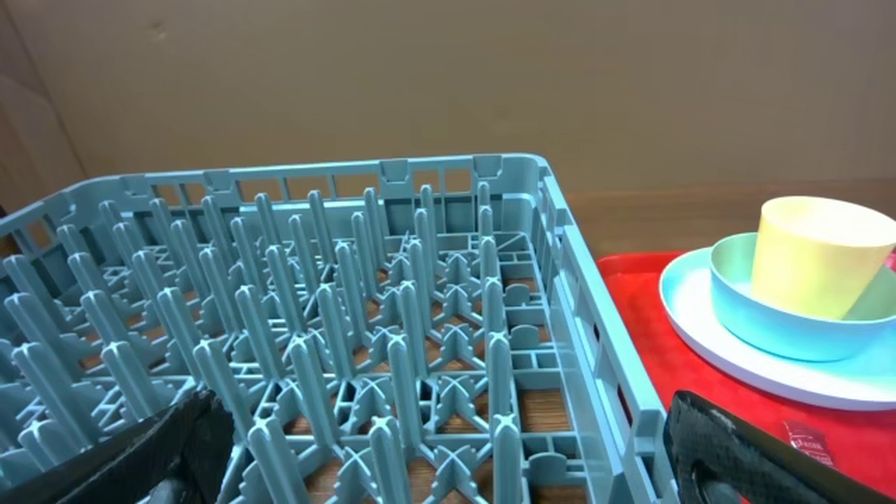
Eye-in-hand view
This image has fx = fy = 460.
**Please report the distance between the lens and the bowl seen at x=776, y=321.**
0.302 meters

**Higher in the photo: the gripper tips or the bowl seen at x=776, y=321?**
The bowl seen at x=776, y=321

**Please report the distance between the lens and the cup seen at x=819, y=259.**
0.294 meters

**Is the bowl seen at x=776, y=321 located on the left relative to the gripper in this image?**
No

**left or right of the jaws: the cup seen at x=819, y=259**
Right

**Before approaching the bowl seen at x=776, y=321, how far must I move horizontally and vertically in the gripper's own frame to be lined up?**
0.220 meters right, then 0.101 meters down

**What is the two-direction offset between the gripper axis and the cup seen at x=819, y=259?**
0.243 meters right, then 0.061 meters down

